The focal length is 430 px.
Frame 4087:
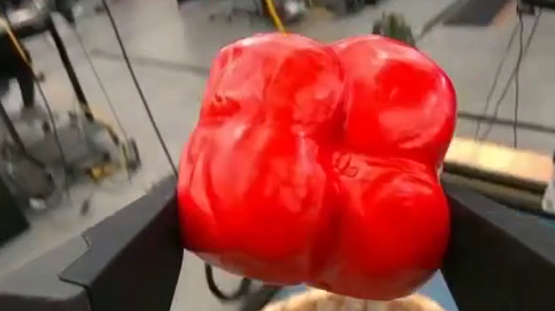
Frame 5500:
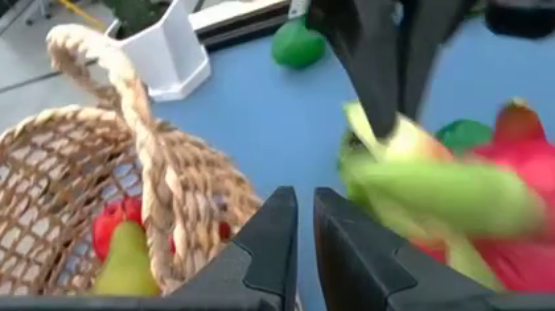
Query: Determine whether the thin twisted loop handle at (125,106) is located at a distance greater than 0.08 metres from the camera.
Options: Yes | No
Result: Yes
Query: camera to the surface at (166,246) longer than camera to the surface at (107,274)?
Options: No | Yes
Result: No
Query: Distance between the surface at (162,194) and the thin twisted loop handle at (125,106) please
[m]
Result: 0.04 metres
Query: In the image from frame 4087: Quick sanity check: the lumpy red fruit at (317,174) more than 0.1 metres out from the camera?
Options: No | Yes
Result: No
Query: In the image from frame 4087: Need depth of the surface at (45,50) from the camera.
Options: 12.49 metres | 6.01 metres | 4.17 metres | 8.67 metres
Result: 4.17 metres
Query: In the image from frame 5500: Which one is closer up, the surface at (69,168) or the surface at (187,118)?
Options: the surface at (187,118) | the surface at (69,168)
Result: the surface at (69,168)
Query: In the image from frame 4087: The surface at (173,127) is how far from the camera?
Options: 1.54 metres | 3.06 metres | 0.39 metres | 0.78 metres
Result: 3.06 metres
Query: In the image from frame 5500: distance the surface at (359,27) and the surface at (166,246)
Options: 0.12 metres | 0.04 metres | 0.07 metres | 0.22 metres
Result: 0.12 metres
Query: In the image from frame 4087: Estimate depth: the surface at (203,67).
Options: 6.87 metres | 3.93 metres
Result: 3.93 metres
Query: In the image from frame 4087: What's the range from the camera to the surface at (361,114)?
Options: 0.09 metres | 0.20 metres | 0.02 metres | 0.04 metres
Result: 0.09 metres
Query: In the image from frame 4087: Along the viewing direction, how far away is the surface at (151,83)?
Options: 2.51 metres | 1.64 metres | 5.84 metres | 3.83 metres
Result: 3.83 metres
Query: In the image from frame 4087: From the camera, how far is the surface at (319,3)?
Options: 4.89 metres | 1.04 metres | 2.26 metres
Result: 4.89 metres
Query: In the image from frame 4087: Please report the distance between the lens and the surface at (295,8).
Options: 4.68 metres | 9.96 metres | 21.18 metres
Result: 4.68 metres
